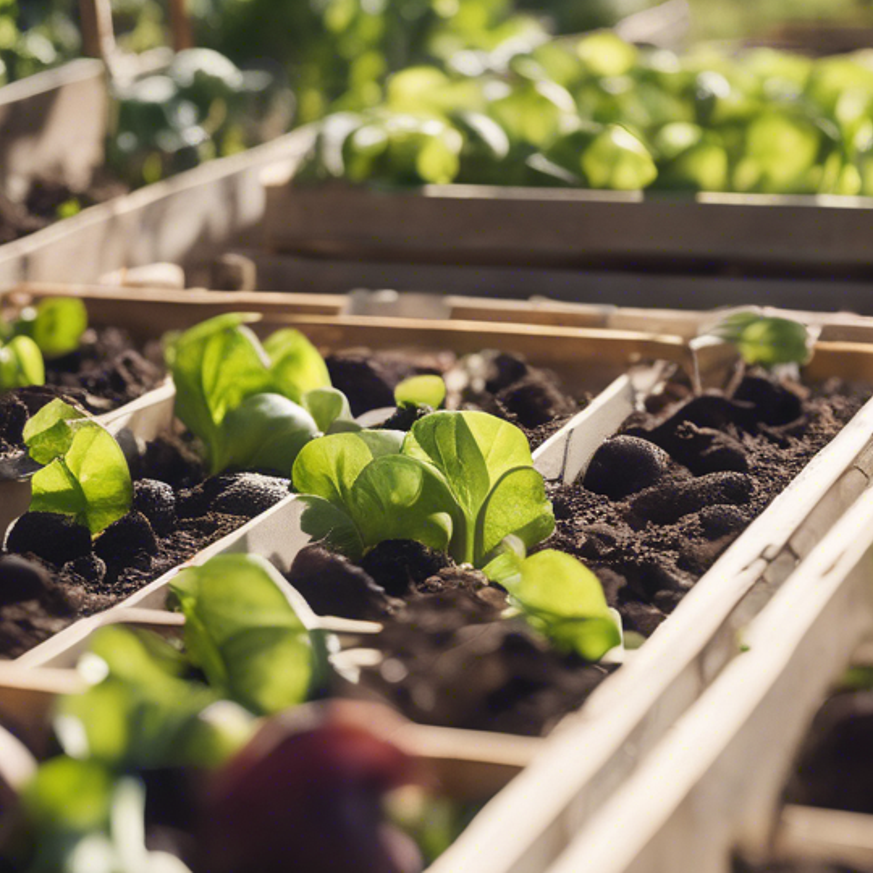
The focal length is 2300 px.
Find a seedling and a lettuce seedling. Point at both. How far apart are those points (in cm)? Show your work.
Seedling: pixel (251, 393), depth ≈ 153.3 cm
Lettuce seedling: pixel (425, 487), depth ≈ 133.8 cm
Gap across the image ≈ 14.2 cm
Depth gap = 153.3 - 133.8 = 19.5 cm
Distance = √(gap across the image² + depth gap²) = √(14.2² + 19.5²) = 24.1 cm
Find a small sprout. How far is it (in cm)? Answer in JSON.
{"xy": [78, 468], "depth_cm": 140.5}
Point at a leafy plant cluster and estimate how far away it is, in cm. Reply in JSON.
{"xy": [676, 123], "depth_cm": 204.7}
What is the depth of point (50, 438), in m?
1.43
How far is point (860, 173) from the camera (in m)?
1.94
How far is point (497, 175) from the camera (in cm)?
205.2
